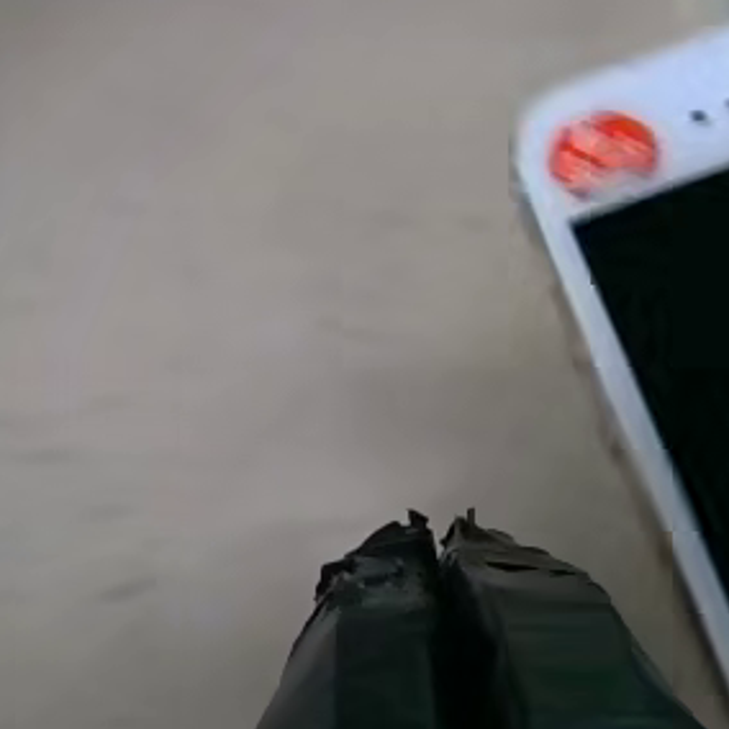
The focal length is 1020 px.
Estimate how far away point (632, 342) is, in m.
0.11
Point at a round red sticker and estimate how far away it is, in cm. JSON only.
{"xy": [604, 145], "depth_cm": 11.6}
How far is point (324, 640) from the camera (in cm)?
7.3
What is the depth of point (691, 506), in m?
0.10
